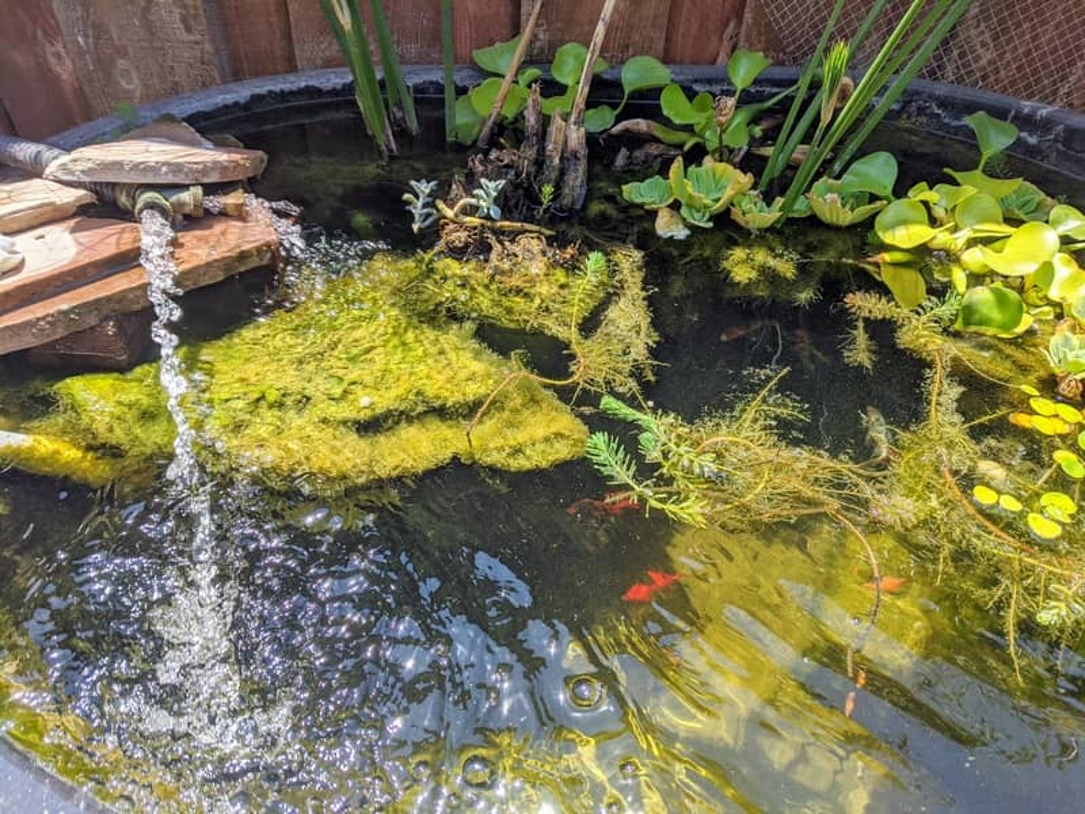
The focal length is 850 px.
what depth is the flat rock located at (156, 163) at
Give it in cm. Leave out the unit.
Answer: 81.3
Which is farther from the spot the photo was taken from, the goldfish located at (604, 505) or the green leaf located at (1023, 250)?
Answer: green leaf
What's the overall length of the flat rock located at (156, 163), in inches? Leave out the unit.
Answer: 8.4
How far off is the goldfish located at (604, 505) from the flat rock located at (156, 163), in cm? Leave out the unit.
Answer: 53.8
